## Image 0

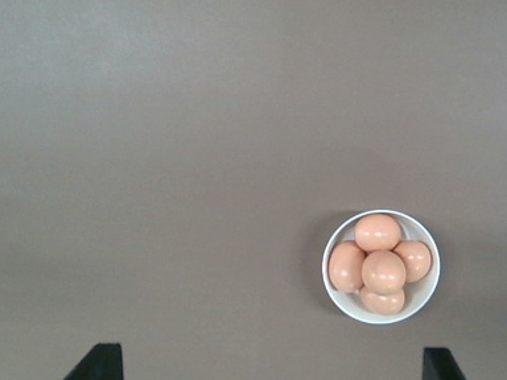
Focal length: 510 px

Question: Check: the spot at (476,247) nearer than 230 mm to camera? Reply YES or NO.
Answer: NO

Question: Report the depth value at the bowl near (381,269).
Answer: 472 mm

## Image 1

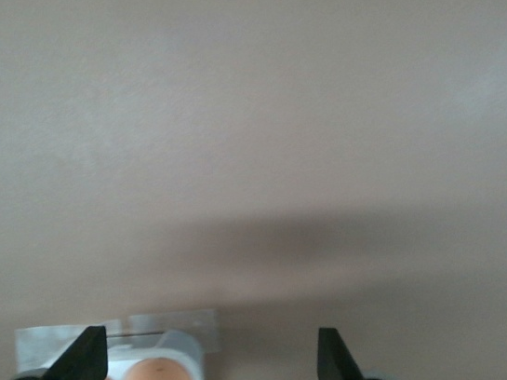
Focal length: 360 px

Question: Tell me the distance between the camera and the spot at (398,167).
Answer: 245 mm

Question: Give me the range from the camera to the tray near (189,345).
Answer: 222 mm

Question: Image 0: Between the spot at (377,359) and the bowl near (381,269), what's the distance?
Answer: 151 mm

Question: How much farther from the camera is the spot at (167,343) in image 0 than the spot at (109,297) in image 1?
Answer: 363 mm

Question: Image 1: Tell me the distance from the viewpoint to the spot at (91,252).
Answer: 230 mm

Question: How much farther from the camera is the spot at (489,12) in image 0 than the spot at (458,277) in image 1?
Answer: 249 mm

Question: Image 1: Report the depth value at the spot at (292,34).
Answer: 236 mm

